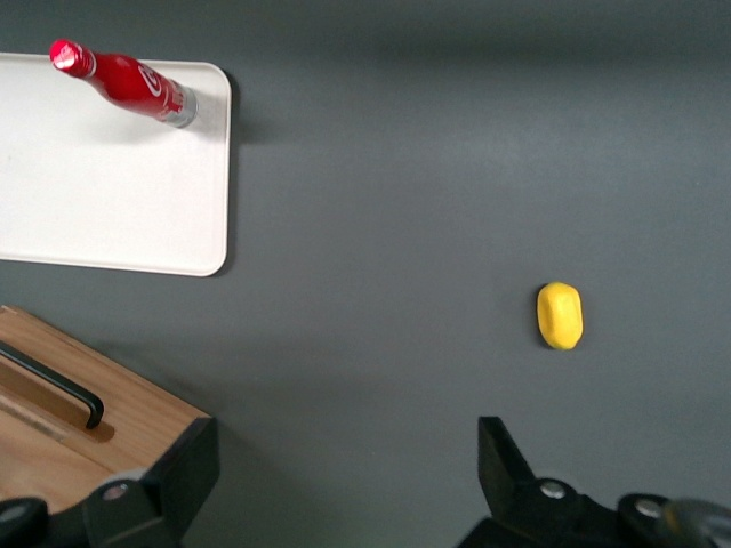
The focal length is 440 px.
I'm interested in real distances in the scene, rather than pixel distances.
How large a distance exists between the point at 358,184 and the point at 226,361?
11.62 inches

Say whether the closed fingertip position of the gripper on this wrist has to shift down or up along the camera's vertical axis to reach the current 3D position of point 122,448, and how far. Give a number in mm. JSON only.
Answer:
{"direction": "down", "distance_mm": 139}

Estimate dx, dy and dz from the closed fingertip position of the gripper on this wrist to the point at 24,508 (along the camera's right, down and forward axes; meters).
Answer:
(-0.063, -0.004, -0.063)

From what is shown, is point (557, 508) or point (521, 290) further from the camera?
point (521, 290)

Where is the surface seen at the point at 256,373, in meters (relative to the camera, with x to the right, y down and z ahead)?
(-0.154, 0.134, 0.594)

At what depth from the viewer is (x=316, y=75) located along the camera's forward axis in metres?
0.541

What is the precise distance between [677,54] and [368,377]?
543mm

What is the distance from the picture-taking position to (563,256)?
0.550 meters

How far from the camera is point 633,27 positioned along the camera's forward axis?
513 mm

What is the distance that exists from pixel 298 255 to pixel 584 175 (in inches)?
14.54

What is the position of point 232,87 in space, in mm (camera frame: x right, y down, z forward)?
(-173, -235, 549)

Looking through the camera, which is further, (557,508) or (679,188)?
(679,188)

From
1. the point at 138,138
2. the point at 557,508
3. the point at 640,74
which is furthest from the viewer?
the point at 138,138

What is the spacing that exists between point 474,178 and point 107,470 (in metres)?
0.524

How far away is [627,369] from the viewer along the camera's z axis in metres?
0.563

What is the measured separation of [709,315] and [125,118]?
2.573ft

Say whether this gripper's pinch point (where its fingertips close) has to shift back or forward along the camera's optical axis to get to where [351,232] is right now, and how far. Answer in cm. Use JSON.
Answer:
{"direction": "forward", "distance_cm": 40.8}

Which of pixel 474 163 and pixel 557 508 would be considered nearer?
pixel 557 508

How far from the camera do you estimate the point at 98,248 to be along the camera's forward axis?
585 millimetres

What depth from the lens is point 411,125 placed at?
21.32 inches

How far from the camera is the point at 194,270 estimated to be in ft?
1.904

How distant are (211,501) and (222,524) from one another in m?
0.038

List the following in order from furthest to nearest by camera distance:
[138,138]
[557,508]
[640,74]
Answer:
[138,138], [640,74], [557,508]

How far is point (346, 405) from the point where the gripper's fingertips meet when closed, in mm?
455

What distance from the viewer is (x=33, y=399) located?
18.53 inches

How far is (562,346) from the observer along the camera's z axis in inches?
20.83

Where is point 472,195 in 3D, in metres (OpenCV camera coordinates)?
(0.126, -0.098, 0.548)
